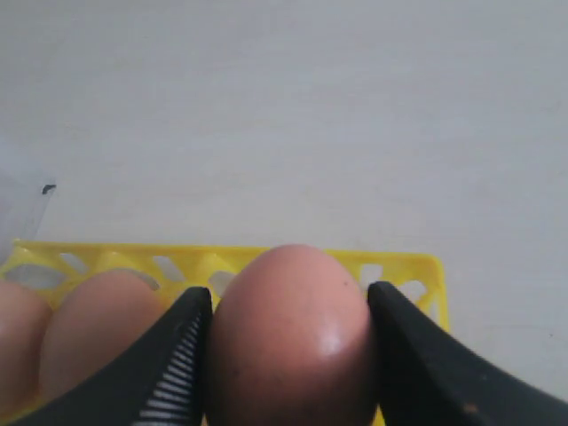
- In three-dimensional space, how far apart are pixel (322, 127) and pixel (264, 138)?
- roughly 35 millimetres
- Quick check: how far is pixel (198, 83) from pixel (244, 293)?
- roughly 215 millimetres
- From this vantage point, how far off is pixel (160, 179)?
- roughly 255 millimetres
- Give me the direct distance from pixel (160, 179) to pixel (245, 279).
- roughly 168 millimetres
- Compute the depth of pixel (264, 138) in camera coordinates.
- roughly 258 millimetres
- Where along the depth axis is pixel (516, 119), counting from the camera?
- roughly 241 millimetres
